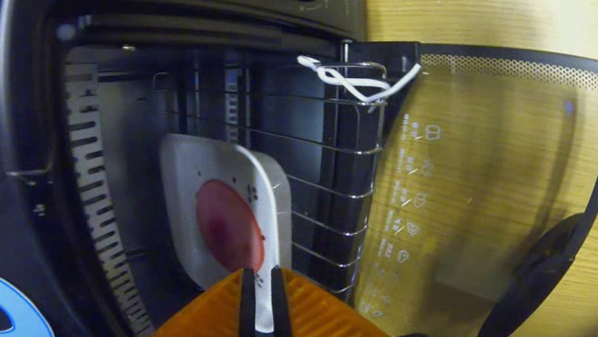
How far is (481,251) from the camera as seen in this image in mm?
155

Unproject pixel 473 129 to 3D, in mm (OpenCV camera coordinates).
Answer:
(102, -23, 148)

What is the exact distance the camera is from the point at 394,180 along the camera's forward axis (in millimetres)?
181

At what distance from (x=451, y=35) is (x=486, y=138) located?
0.071 meters

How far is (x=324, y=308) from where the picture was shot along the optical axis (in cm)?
10.5

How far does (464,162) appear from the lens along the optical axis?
0.155 metres

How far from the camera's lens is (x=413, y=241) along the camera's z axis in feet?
0.588

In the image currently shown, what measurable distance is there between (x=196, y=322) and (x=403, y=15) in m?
0.211

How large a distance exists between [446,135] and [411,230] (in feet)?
0.234

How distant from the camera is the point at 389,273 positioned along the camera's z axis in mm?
191

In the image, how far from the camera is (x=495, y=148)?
0.142m

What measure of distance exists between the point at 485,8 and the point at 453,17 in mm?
24

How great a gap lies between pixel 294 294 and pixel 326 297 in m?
0.014

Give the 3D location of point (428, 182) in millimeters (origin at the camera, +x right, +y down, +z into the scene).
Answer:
(80, 11, 169)

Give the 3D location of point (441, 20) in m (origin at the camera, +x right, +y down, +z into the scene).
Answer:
(0.090, -0.098, 0.141)

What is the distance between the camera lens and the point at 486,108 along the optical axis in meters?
0.140

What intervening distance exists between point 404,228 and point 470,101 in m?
0.098

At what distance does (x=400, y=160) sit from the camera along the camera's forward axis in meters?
0.176
